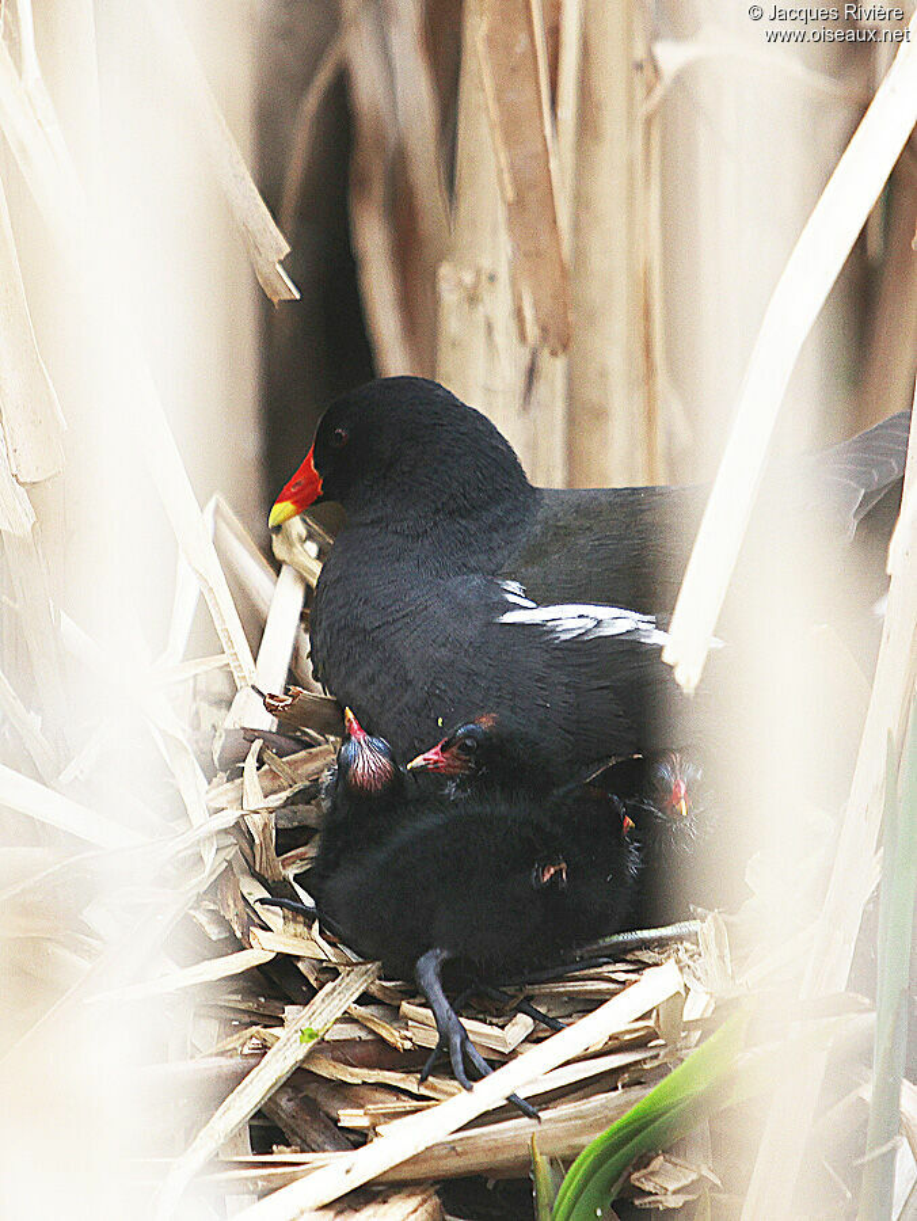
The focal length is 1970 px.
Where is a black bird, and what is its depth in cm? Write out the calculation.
Location: (464, 878)
Opposite edges: (318, 859), (630, 902)
Size in the image = √((630 - 318)² + (902 - 859)²) = 315 px
True size ≈ 10.5 cm
Depth = focal length · true size / size in the image = 1970 · 10.5 / 315 = 65.7 cm
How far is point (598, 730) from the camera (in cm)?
69.6
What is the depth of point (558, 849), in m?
0.656
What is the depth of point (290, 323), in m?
0.930
